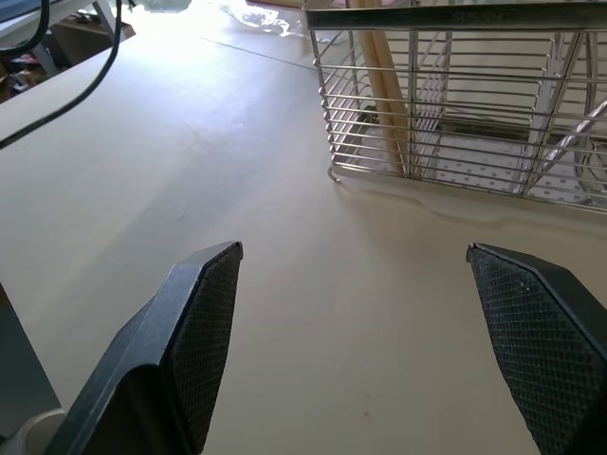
> What margin of depth does the surface at x=375, y=203 have over the surface at x=197, y=307? Reply in plain English.
That's about 232 mm.
> What distance is the surface at x=141, y=329 from the camera at? Reply in plain English.
Depth: 62 mm.
> In the actual world, the surface at x=65, y=330 is how far from the surface at x=375, y=203? Reply in plain English.
256 mm or so.
> Of the two, the surface at x=199, y=77 and the surface at x=51, y=348, which one is farther back? Reply in plain English.
Farther: the surface at x=199, y=77
> What's the camera's distance to the surface at x=60, y=317? Reply in plain English.
About 287 mm from the camera.
> Find the distance between the surface at x=65, y=330 and the camera. Reply in plain English.
Depth: 278 mm.
